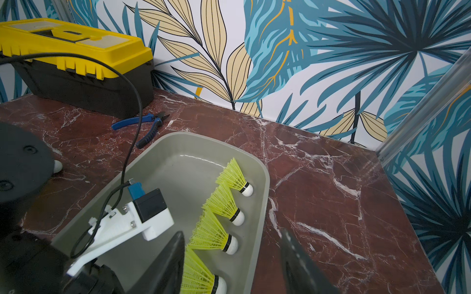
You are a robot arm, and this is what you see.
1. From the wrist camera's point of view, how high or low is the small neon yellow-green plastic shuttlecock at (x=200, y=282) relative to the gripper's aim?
Down by 169 mm.
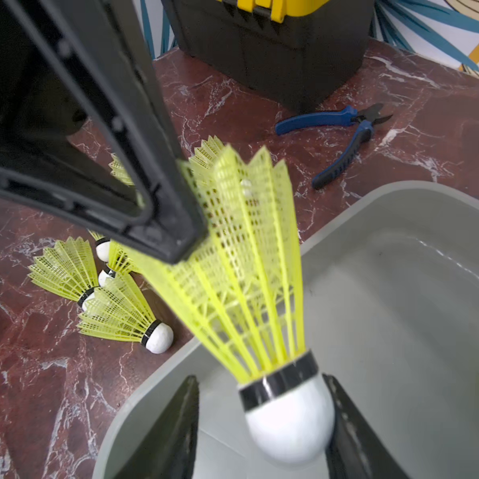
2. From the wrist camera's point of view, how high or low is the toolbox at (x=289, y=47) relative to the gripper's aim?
Up by 132 mm.
